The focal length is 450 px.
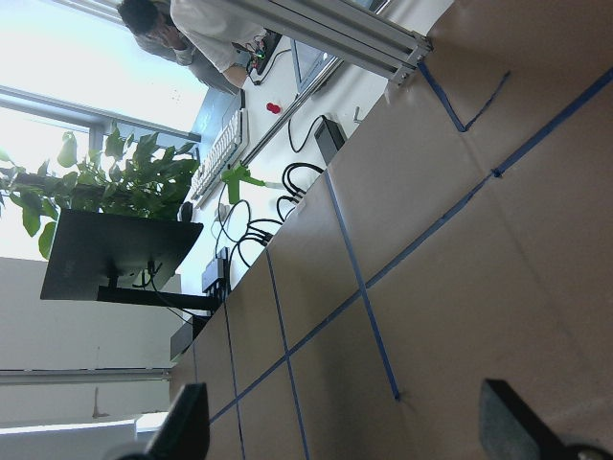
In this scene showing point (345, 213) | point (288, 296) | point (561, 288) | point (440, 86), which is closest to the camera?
point (561, 288)

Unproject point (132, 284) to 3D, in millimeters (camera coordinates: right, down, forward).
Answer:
(-494, 152, 1251)

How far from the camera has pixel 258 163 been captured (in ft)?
3.927

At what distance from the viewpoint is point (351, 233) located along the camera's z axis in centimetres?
68.7

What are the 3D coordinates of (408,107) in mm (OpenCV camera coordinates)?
(138, -168, 614)

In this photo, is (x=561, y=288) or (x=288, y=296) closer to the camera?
(x=561, y=288)

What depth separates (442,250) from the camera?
0.528 metres

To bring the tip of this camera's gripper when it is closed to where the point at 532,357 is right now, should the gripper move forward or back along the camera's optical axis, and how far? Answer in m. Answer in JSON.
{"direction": "forward", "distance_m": 0.259}

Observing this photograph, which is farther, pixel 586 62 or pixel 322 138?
pixel 322 138

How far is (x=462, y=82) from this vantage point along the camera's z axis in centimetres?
54.0

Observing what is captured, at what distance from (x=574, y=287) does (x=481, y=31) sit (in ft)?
1.035

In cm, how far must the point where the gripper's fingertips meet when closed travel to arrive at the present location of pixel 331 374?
54.4

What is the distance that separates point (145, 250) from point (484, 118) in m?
0.883

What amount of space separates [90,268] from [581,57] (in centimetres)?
113.0

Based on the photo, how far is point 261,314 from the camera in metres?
0.909

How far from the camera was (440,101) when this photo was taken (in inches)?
22.30

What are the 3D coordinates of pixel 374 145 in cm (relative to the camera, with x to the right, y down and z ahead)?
(9.9, -12.7, 66.5)

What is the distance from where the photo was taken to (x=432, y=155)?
56.4cm

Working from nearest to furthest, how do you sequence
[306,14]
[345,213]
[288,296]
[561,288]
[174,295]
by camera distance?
[561,288] < [306,14] < [345,213] < [288,296] < [174,295]

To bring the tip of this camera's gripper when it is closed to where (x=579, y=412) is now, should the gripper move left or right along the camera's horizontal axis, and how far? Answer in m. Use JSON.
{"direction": "right", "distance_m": 0.219}

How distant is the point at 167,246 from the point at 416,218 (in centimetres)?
74.6

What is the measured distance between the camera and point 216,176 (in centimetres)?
142.7

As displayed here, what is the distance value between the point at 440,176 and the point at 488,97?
105mm

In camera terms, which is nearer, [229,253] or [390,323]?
[390,323]

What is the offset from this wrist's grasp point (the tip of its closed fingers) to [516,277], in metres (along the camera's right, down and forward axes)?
(0.196, -0.010, 0.284)

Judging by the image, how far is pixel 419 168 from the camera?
1.910 ft

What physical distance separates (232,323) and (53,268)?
495mm
